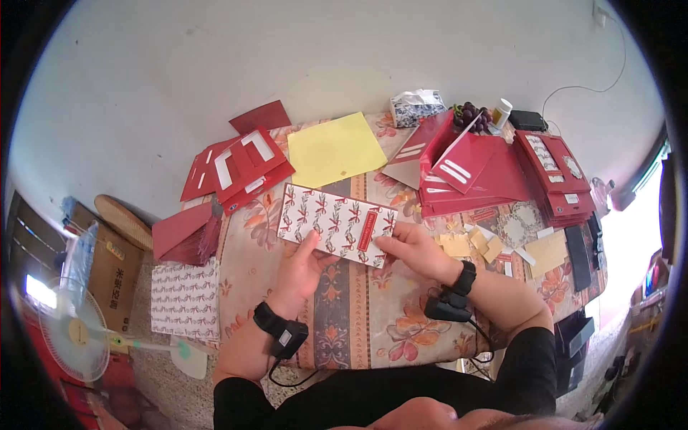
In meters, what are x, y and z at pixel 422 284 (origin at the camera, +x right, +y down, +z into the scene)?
(0.137, 0.128, 0.339)

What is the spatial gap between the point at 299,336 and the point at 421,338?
19.3 centimetres

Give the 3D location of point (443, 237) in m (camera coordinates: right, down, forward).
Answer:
(0.179, 0.050, 0.354)

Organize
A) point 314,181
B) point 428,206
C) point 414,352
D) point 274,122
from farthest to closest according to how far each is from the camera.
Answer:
1. point 274,122
2. point 314,181
3. point 428,206
4. point 414,352

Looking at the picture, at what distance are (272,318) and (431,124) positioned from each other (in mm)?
523

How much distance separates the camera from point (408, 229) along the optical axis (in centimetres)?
30.0

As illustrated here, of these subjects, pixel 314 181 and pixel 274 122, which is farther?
pixel 274 122

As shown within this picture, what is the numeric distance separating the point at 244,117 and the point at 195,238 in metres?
0.37

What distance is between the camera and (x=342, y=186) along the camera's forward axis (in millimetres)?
457

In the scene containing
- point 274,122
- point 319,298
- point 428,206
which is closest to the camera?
point 319,298

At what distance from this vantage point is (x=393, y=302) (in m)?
0.33

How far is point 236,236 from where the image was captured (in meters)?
0.44

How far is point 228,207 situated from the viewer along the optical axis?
1.525 feet

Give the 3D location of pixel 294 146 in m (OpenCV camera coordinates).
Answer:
(-0.121, -0.163, 0.547)

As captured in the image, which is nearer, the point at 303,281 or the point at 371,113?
the point at 303,281

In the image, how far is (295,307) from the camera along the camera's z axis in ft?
1.01

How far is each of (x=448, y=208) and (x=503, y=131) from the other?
33.7 cm

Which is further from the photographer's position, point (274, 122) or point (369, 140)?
point (274, 122)

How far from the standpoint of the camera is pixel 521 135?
380mm

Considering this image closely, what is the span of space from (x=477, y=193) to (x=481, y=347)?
294 mm

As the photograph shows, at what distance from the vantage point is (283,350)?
0.885 feet

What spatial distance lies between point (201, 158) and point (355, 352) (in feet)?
2.23

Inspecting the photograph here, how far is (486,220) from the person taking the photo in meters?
0.36
